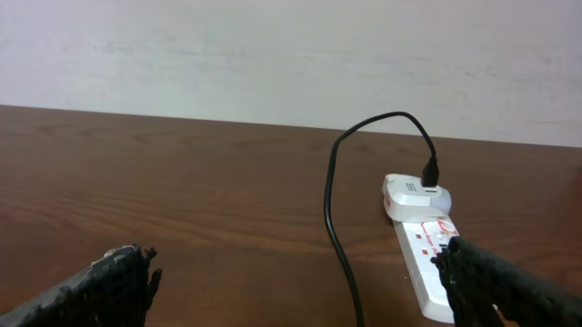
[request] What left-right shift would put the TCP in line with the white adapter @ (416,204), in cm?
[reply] Right by 14.3 cm
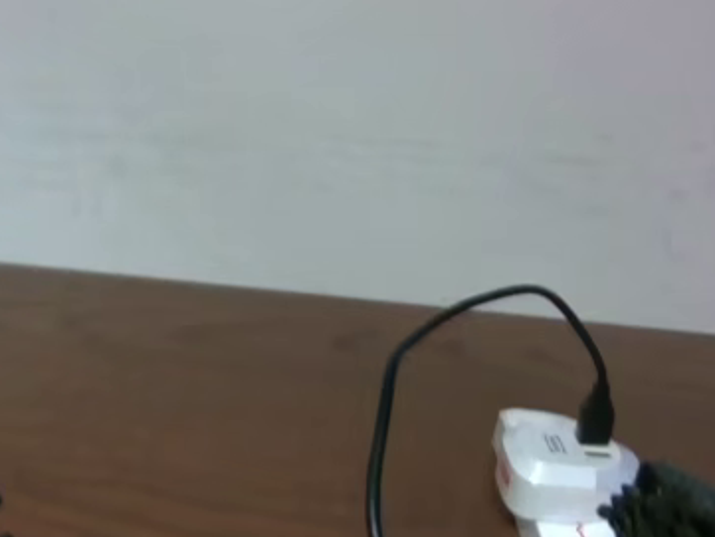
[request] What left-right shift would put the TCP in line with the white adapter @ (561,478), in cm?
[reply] Right by 14.2 cm
